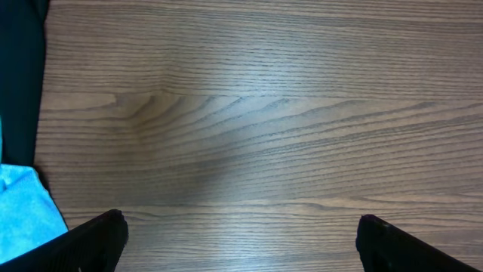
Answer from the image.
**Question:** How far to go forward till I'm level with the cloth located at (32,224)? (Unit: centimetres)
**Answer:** around 11.5 cm

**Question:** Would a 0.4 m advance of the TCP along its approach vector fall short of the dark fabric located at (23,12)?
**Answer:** no

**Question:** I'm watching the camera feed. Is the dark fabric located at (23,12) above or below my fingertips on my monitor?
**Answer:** above

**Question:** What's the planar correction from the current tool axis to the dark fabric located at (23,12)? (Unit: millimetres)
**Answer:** left: 198 mm and up: 76 mm

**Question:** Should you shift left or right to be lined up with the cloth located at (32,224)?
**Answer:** left

